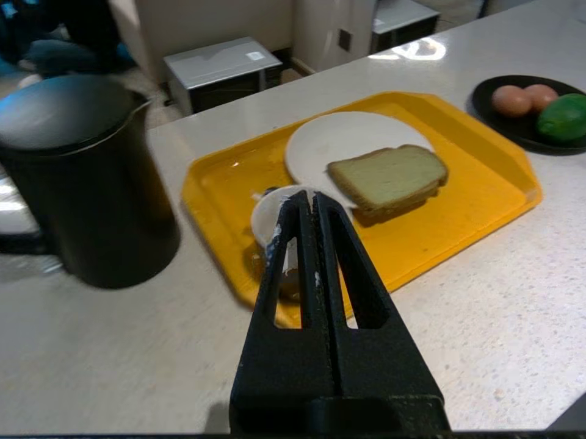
Q1. Quick one: depth of point (545, 394)?
a. 351 millimetres b. 770 millimetres
A1. a

Q2. ok so point (459, 216) and point (494, 399), which one is further away from the camera in this shot
a. point (494, 399) b. point (459, 216)
A2. b

Q3. point (129, 36) further from lens than point (467, 388)
a. No b. Yes
A3. b

Q4. Say which is more distant from the camera: point (442, 192) or point (86, 419).
a. point (442, 192) b. point (86, 419)
A4. a

Q5. what's the real distance point (442, 192) to point (459, 216)
a. 42 millimetres b. 24 millimetres
A5. a

